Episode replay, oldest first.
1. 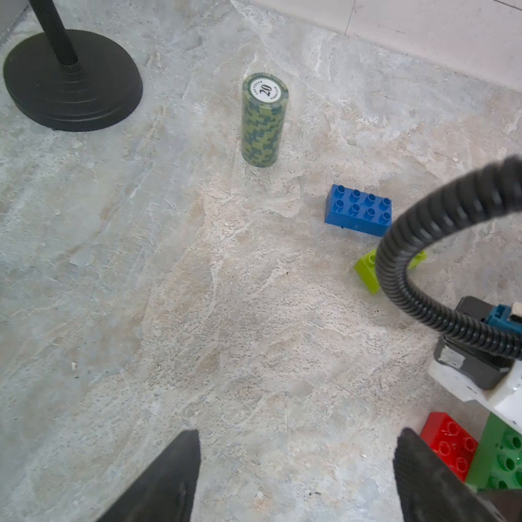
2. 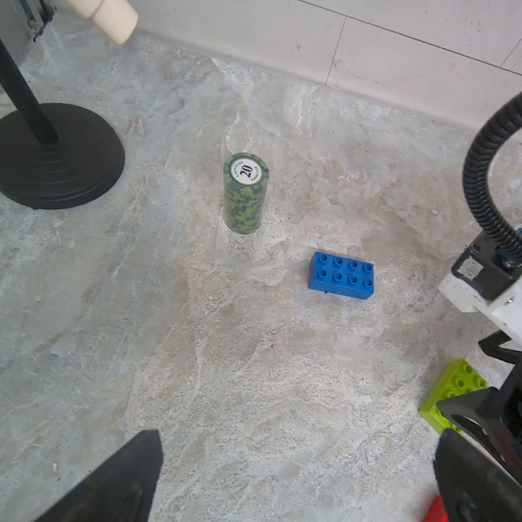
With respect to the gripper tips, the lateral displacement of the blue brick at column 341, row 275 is 42 mm right.
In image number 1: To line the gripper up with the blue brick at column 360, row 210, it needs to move 60 mm right.
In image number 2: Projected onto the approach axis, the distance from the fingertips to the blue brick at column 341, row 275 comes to 186 mm.
